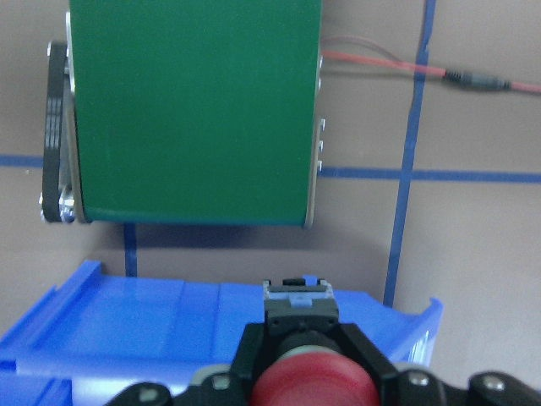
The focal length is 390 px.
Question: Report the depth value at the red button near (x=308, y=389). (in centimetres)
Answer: It's 10.6 centimeters away.

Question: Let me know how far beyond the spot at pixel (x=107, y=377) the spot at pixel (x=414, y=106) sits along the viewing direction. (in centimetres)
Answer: Close to 11.5 centimeters.

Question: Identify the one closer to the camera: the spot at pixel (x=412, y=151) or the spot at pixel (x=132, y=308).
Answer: The spot at pixel (x=132, y=308) is closest.

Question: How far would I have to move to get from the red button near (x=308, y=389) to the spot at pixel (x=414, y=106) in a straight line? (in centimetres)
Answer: It's about 28.4 centimeters.

